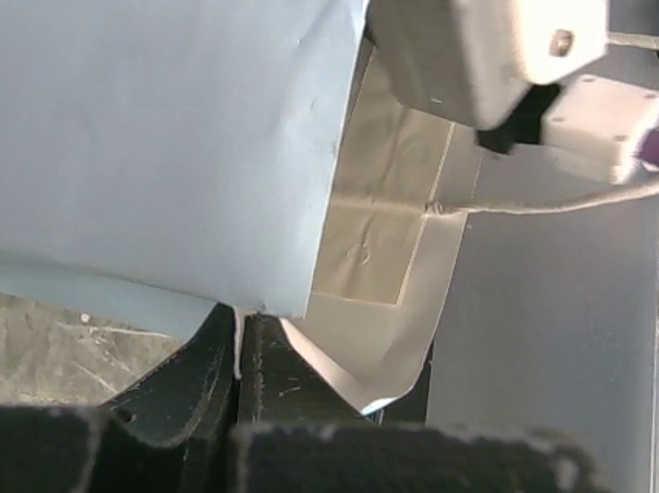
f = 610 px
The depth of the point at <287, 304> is 4.7 inches.
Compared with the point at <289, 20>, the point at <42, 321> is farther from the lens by 8.4 inches.
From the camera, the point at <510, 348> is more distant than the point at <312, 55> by 18.5 inches.
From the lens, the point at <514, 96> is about 4.8 inches away.
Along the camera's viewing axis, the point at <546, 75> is 4.6 inches out.
